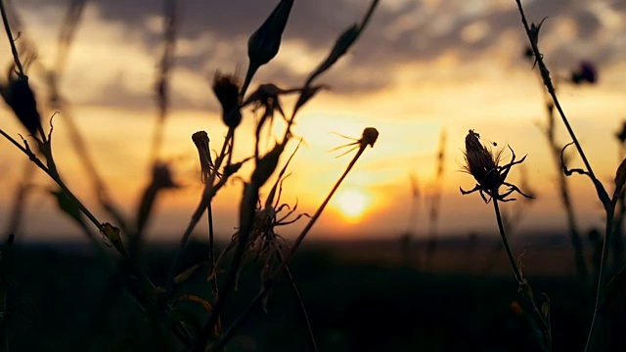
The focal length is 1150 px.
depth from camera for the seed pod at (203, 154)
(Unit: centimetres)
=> 47.0 cm or so.
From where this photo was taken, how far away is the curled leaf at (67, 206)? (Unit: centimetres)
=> Approximately 41.1 cm.
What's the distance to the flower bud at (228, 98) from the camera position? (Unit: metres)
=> Estimated at 0.420 m.
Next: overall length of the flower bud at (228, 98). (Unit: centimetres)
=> Roughly 2.1 cm at its longest.
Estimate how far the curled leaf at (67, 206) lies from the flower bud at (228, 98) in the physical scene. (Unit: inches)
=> Straight line: 2.7 in.
